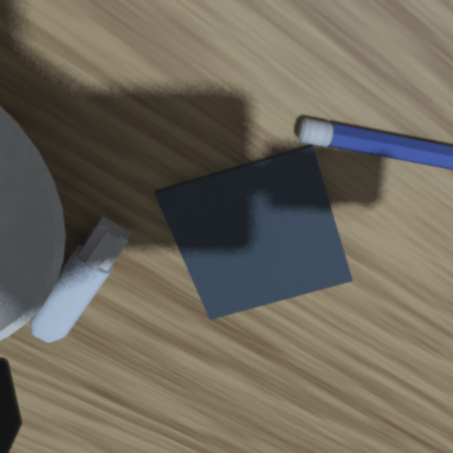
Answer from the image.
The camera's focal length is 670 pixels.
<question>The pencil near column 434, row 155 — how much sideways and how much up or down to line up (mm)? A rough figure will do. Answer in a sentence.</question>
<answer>It needs 54 millimeters to the right and 13 millimeters up.</answer>
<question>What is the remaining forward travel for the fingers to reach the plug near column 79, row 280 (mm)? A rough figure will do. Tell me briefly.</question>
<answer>Roughly 91 millimeters ahead of the tips.</answer>
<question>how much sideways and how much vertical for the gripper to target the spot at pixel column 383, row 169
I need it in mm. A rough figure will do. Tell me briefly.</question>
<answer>Just 38 millimeters to the right and 5 millimeters up.</answer>
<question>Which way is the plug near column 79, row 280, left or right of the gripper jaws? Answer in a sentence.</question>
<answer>It's left for the plug near column 79, row 280.</answer>
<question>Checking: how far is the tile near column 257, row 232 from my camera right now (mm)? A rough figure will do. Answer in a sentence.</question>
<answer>The camera is 238 millimeters from the tile near column 257, row 232.</answer>
